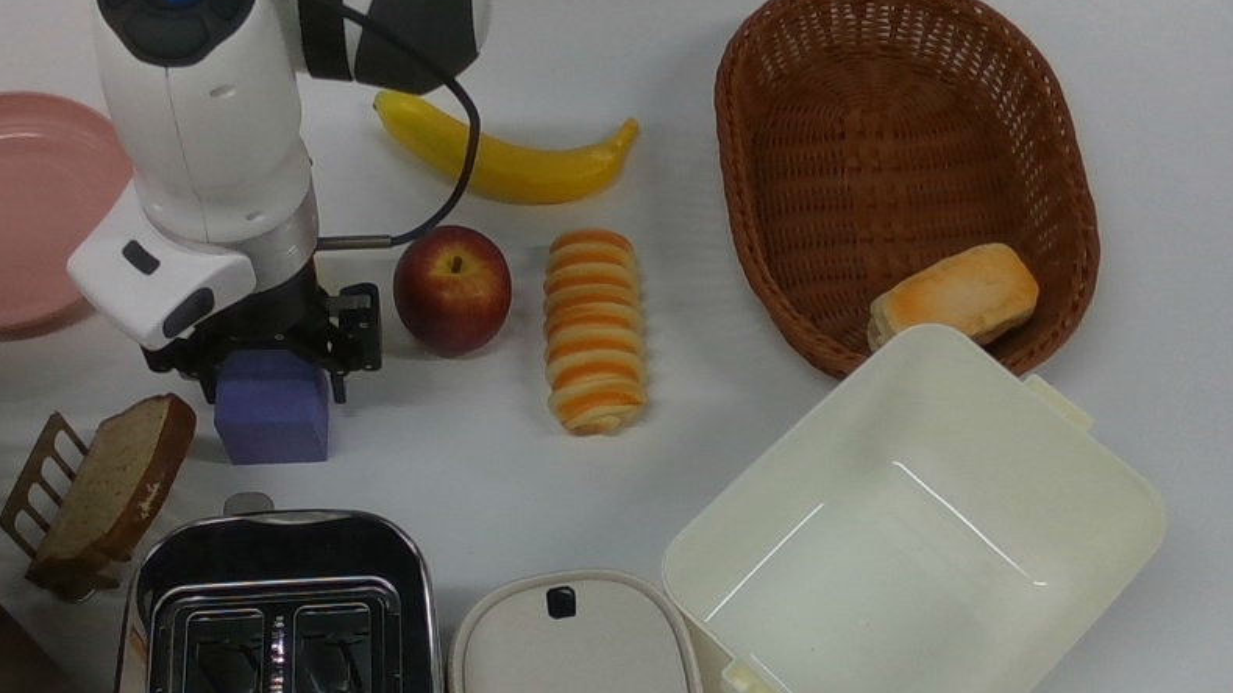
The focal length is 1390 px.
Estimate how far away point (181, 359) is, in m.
0.854
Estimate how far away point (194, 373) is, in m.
0.860
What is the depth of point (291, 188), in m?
0.686
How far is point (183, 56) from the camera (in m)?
0.585
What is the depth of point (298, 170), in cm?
68.9
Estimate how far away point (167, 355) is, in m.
0.841
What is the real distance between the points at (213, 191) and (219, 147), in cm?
3.2
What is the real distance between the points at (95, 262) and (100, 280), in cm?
1.0
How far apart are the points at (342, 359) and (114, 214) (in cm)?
18.7
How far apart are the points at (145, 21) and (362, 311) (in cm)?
25.5
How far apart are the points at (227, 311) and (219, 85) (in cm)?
18.1
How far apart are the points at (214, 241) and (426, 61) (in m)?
0.136
